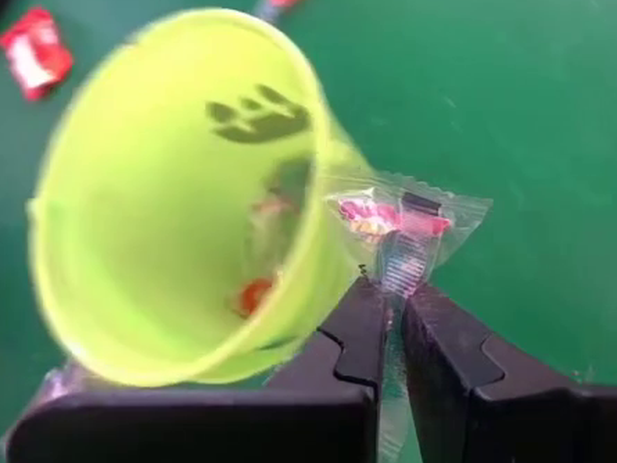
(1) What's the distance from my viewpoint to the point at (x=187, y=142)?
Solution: About 25.0 cm.
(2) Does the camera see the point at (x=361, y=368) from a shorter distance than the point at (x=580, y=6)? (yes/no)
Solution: yes
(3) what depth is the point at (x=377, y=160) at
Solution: Roughly 26.0 cm.
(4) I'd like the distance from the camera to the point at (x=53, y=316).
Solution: Roughly 18.5 cm.
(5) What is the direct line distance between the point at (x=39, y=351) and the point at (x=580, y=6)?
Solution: It comes to 44.2 cm.
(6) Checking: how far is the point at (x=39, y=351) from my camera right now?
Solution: Looks like 37.9 cm.
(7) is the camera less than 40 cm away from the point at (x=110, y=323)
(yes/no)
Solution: yes
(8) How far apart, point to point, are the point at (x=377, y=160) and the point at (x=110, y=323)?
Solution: The distance is about 15.9 cm.
